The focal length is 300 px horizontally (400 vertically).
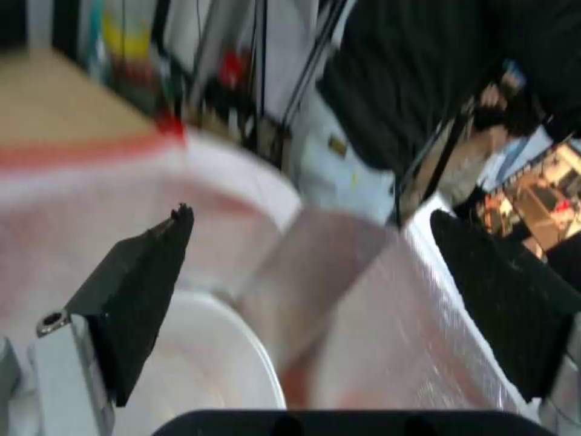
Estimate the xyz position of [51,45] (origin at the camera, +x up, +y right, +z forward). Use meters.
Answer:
(0.280, -0.513, 0.617)

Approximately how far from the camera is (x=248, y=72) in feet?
7.51

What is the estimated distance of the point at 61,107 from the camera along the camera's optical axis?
545 millimetres

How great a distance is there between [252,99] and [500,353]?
93.67 inches

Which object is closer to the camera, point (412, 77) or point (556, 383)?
point (556, 383)

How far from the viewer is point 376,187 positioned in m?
0.85

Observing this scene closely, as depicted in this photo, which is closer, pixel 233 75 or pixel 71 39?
pixel 71 39

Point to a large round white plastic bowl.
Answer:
[211,363]

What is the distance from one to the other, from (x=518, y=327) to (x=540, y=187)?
59.59 inches

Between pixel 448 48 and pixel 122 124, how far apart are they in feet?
2.30

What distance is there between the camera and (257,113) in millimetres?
2272

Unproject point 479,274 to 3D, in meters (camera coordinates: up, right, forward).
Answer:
(-0.014, 0.063, 0.098)

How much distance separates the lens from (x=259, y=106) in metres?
2.35

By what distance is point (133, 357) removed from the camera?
0.08 metres

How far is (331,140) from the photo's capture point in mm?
834

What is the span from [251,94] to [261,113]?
147 millimetres

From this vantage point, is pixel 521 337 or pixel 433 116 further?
pixel 433 116

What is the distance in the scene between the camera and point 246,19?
7.433 feet
